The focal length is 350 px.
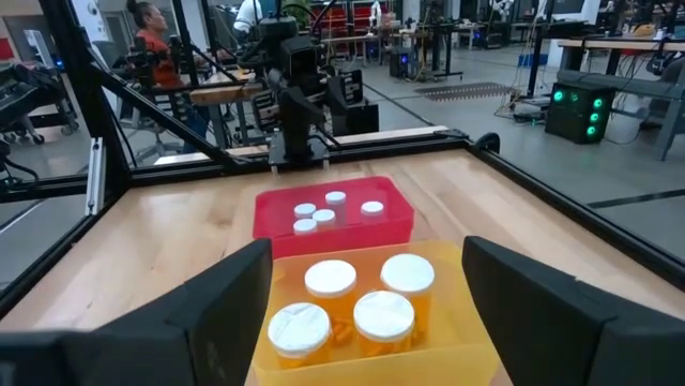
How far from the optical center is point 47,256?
466mm

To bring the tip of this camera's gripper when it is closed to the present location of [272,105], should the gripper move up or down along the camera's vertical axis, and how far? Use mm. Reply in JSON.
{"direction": "up", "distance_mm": 152}

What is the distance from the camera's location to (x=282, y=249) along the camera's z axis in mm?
373

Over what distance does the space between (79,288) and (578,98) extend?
3785 millimetres

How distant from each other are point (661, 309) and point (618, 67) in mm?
4021

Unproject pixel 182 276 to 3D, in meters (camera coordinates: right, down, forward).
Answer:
(-0.196, 0.101, 0.424)

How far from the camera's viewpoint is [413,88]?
450.0 cm

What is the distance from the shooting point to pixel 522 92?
4.088 metres

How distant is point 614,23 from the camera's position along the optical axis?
2.449 metres

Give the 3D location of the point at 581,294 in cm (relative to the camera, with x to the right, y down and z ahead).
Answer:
(4.9, 2.0, 6.9)

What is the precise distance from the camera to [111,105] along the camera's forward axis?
2.198ft

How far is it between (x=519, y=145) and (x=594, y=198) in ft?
3.707

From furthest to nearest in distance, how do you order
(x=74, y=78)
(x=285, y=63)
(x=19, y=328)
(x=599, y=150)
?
(x=599, y=150)
(x=74, y=78)
(x=285, y=63)
(x=19, y=328)

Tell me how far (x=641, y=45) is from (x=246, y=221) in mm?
2702

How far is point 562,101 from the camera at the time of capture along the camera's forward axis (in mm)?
3255

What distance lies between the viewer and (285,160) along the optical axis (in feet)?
2.350

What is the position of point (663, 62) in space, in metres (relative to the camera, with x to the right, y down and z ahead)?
(2.743, -1.120, 2.925)

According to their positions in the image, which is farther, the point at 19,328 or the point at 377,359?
the point at 19,328

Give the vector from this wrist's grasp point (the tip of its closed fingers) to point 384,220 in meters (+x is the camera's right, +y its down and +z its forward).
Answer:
(0.043, 0.014, 0.317)

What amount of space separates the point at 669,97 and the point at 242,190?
3.525 m

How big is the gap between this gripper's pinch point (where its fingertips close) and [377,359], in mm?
148

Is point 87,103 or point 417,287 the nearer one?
point 417,287

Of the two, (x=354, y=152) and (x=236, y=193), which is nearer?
(x=236, y=193)

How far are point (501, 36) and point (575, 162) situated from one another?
2881mm

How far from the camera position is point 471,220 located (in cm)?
50.0

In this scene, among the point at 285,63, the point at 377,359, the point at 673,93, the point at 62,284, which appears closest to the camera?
the point at 377,359

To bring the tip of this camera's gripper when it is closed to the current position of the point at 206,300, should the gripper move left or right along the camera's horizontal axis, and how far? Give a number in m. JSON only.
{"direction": "left", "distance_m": 0.036}
